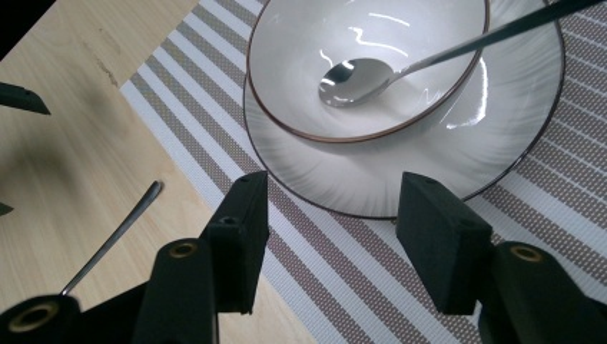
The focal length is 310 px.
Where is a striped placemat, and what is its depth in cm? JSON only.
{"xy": [338, 268], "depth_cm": 19.2}
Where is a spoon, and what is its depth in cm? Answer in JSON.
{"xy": [360, 78], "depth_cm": 18.6}
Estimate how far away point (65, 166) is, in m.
0.304
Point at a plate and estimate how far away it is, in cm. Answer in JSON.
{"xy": [463, 146], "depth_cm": 17.9}
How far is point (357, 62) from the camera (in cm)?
18.9
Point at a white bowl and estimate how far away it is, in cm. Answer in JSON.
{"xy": [312, 33], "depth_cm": 18.8}
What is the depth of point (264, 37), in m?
0.174
